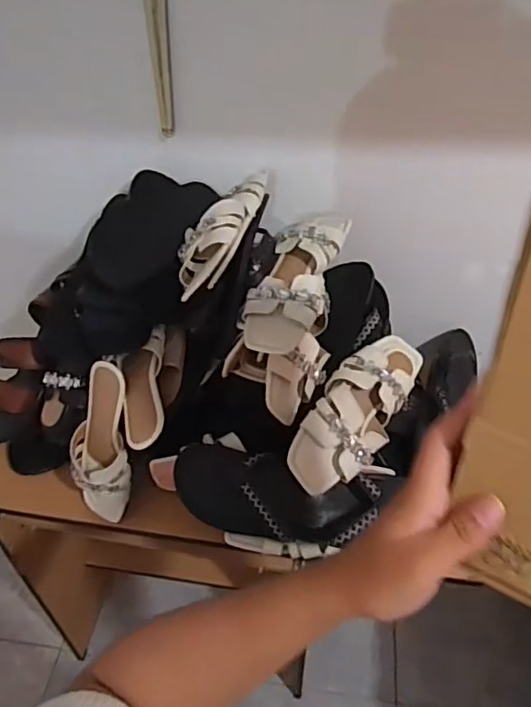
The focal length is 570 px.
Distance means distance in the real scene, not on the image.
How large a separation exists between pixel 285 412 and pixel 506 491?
0.481 meters

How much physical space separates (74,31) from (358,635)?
1446mm

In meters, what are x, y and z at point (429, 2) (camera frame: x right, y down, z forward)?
(0.211, -0.451, 0.728)

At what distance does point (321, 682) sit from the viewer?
1.291 metres

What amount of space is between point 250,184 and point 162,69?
0.194 metres

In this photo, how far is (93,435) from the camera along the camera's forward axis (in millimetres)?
781

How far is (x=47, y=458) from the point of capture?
0.838 m

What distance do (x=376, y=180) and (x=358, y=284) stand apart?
6.33 inches

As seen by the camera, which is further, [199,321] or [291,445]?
[199,321]

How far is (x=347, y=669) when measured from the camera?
130.5cm

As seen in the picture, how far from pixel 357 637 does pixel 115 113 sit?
134.7 centimetres

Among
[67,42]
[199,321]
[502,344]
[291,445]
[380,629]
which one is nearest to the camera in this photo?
[502,344]

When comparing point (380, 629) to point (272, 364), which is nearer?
point (272, 364)

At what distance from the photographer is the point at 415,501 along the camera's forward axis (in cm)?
30.9

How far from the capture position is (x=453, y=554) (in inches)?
11.57

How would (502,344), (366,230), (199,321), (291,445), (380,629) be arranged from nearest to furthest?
(502,344)
(291,445)
(199,321)
(366,230)
(380,629)

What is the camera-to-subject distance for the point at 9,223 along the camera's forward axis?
5.358ft

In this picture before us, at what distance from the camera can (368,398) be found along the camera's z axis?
0.752m

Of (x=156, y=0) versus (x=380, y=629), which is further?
(x=380, y=629)

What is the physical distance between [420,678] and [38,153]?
62.26 inches

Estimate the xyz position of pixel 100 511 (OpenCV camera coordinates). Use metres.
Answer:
(-0.232, 0.222, 0.795)

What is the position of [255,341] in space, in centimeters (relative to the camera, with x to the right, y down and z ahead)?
(-1.2, -1.5, 72.1)

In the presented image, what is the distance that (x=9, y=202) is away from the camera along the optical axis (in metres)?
1.590
